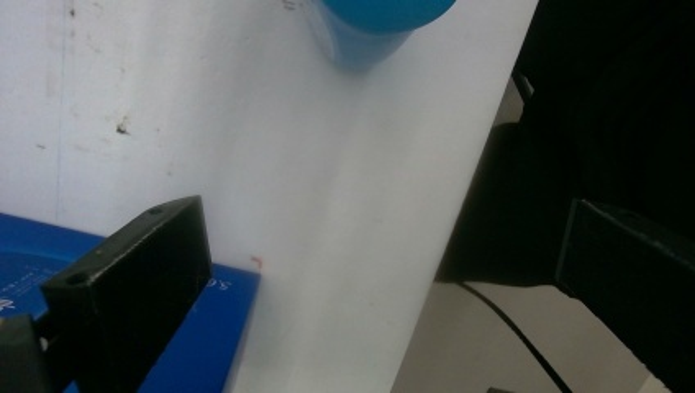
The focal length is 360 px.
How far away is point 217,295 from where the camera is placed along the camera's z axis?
0.242 meters

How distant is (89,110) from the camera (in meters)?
0.243

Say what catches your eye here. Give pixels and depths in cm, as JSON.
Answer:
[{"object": "bottle", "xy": [377, 25], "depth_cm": 10.3}]

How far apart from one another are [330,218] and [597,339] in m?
1.160

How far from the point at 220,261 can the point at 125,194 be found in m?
0.085

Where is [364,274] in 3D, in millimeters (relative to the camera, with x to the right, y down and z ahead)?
(14, 63, 291)

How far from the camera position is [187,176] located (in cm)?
26.0

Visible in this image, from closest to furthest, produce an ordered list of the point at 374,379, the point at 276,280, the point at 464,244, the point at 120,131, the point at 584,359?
the point at 120,131 → the point at 276,280 → the point at 374,379 → the point at 464,244 → the point at 584,359

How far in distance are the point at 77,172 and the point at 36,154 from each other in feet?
0.093

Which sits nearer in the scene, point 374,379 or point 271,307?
point 271,307

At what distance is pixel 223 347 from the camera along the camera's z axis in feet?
0.665

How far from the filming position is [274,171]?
262 mm

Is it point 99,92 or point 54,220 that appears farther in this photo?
point 54,220

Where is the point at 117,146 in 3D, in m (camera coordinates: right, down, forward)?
(-0.164, -0.036, 0.251)

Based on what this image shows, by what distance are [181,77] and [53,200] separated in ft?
0.440

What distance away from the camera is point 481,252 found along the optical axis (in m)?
0.392

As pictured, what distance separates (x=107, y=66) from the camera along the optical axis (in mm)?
236

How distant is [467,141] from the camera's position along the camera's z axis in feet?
0.868
